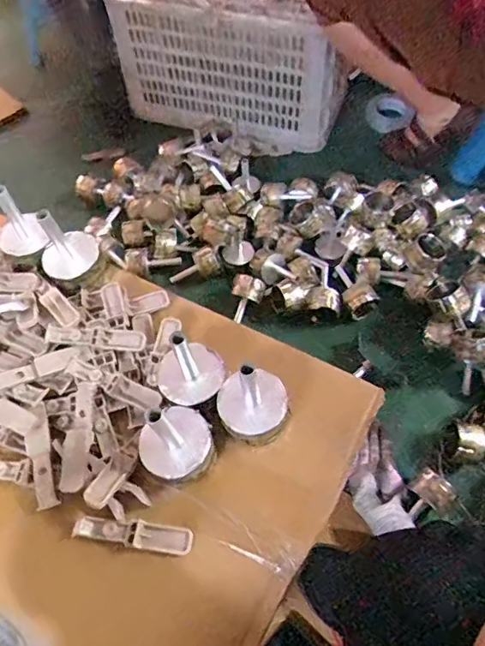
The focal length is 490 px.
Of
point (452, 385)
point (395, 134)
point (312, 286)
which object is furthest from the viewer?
point (395, 134)

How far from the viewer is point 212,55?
1.136 m

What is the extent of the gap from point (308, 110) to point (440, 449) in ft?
2.615

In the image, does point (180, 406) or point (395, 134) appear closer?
point (180, 406)

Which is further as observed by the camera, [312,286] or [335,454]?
[312,286]

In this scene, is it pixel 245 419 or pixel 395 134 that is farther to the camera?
pixel 395 134

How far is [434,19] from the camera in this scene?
43.27 inches

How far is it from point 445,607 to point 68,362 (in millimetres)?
578

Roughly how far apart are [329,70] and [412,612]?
1.038 meters

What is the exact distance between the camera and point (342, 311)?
89.7 centimetres

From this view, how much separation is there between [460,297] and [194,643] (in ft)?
2.201

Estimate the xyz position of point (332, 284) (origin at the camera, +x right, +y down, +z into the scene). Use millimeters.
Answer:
(176, -76, 964)

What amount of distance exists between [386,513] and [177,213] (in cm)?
72.8

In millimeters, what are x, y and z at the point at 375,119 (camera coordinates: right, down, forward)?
(329, -503, 1214)

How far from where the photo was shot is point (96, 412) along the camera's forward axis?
45.8cm

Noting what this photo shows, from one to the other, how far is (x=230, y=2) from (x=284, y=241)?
54.3 centimetres

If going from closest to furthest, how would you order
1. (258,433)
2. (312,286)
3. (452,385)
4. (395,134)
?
(258,433) < (452,385) < (312,286) < (395,134)

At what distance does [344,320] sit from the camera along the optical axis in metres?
0.901

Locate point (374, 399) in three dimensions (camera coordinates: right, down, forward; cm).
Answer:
(12.6, 7.3, 46.9)

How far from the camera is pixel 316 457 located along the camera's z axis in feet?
1.462

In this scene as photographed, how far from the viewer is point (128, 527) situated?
1.356ft

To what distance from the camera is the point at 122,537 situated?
1.342 ft

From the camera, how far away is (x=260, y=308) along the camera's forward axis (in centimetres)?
92.7
